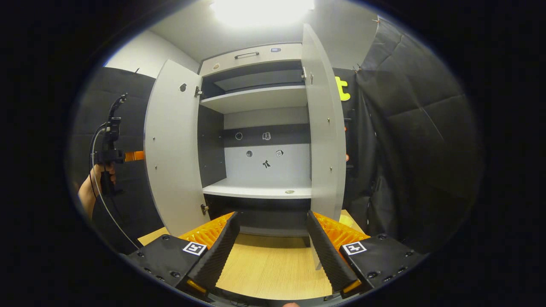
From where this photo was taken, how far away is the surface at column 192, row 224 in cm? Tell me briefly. Roughly 46.5 centimetres.
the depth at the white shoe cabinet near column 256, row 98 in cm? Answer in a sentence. It's 55.0 centimetres away.
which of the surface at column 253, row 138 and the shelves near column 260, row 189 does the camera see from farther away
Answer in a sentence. It would be the surface at column 253, row 138.
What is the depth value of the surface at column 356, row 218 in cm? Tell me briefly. About 96.2 centimetres from the camera.
